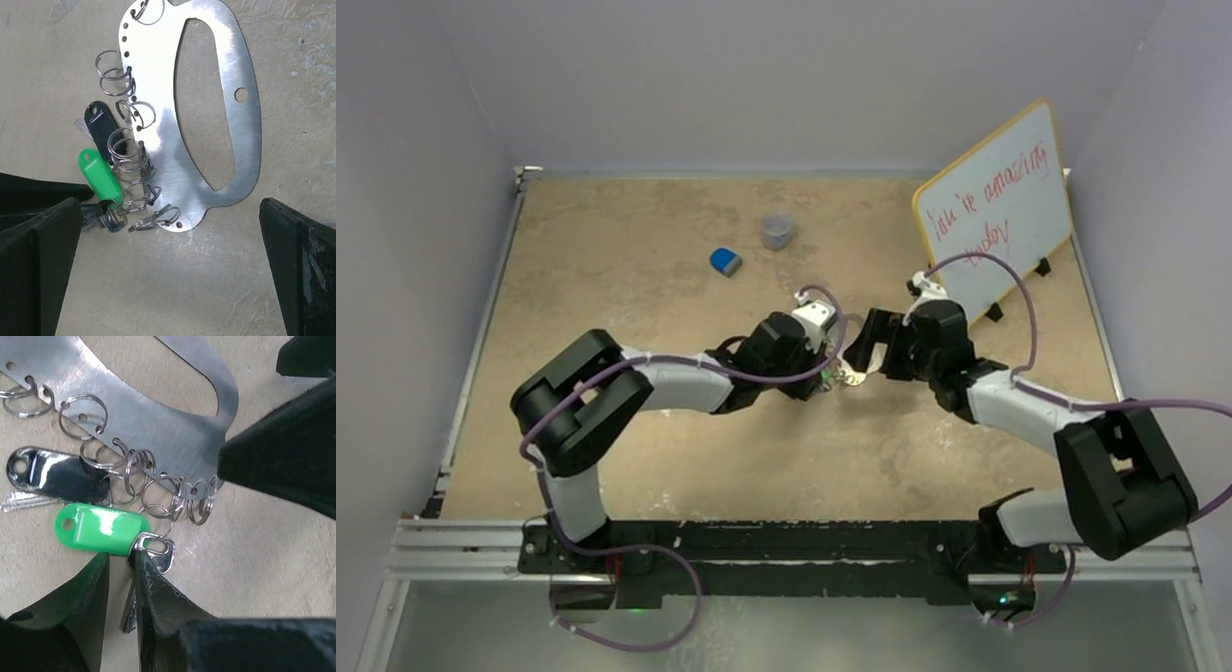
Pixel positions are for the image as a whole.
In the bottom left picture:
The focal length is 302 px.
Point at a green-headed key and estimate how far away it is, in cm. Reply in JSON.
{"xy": [101, 528], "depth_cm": 14.2}
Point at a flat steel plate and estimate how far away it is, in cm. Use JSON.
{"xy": [146, 414], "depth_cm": 15.7}
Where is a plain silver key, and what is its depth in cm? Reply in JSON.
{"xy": [157, 549], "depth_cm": 15.7}
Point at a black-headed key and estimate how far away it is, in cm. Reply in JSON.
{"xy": [50, 472], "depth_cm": 14.3}
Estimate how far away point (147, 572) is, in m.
0.114
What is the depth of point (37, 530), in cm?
14.4
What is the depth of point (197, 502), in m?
0.164
